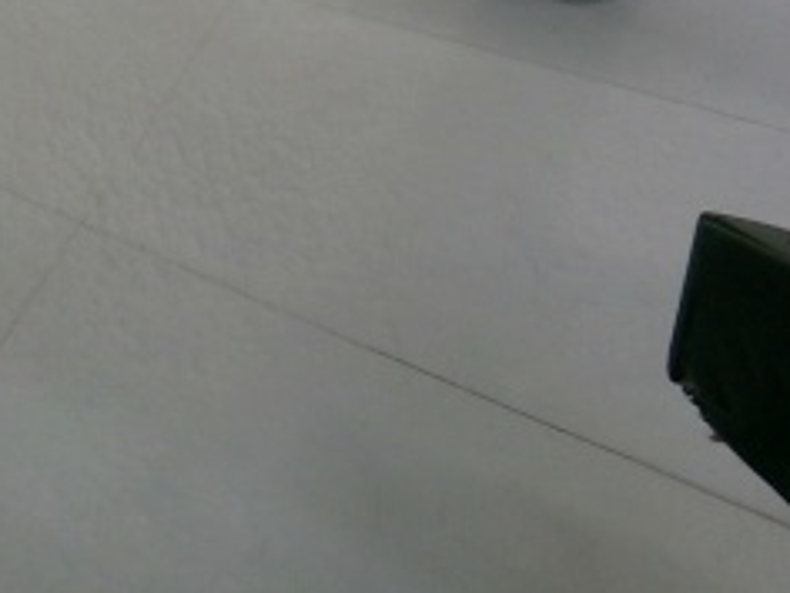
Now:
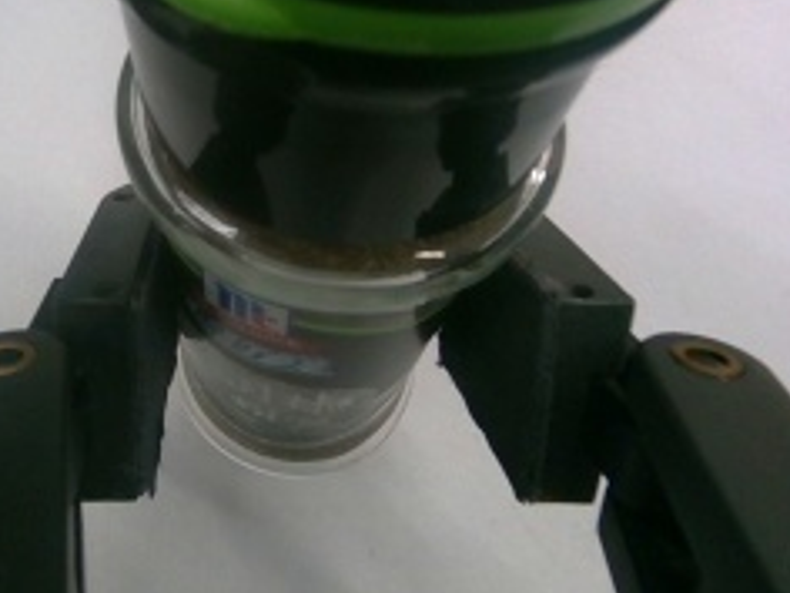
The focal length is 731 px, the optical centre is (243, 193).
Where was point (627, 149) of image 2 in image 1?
out of view
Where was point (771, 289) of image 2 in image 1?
out of view
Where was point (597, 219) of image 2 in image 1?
out of view
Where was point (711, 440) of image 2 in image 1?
on the gripper
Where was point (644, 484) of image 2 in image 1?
on the gripper
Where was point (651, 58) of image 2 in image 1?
out of view
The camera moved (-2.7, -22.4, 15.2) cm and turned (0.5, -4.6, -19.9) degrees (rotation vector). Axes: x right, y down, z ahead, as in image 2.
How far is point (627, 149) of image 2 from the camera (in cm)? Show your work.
Same point in image 1: out of view, so can't triangulate
Depth by eye: about 19.0 cm
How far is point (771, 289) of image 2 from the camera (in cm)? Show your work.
Same point in image 1: out of view, so can't triangulate
Depth by eye: about 16.8 cm
